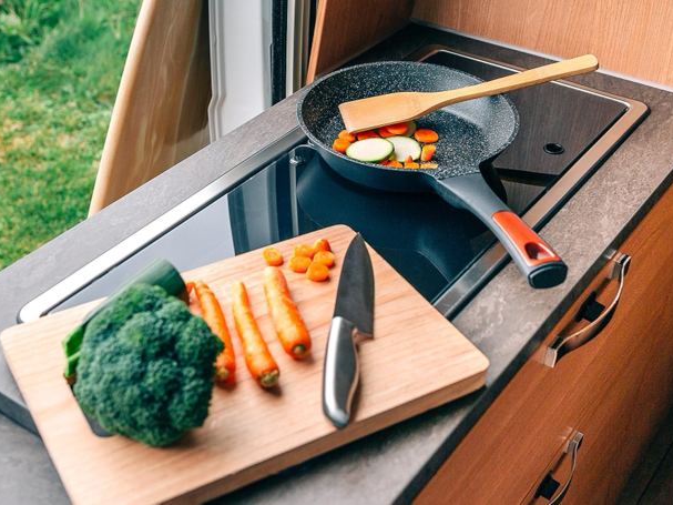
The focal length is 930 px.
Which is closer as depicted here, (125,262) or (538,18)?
(125,262)

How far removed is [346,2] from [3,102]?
6.21 ft

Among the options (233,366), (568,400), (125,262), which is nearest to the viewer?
(233,366)

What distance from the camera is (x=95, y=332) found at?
2.21 ft

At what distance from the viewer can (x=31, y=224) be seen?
2397 millimetres

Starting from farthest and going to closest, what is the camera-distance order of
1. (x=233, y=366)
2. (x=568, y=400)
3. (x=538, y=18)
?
(x=538, y=18), (x=568, y=400), (x=233, y=366)

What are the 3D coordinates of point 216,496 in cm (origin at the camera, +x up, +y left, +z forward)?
(-18, 9, 68)

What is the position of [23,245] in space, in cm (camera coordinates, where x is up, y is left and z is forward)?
(2, 79, 234)

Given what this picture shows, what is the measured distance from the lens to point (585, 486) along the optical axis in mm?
1440

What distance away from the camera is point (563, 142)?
1132 mm

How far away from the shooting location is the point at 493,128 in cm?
111

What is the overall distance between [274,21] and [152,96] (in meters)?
0.24

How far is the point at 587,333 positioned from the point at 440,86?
372 millimetres

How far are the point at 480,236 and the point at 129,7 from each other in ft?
6.83

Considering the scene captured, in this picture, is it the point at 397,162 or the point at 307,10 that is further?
the point at 307,10

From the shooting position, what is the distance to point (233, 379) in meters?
0.74

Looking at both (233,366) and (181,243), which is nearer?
(233,366)

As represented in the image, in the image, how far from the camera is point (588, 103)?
1218 millimetres

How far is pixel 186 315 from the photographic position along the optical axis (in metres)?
0.67

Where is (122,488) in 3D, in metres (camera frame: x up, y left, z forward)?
(-0.17, 0.15, 0.65)

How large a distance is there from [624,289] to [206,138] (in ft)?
2.50

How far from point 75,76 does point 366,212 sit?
7.08ft

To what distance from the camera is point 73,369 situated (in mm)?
724
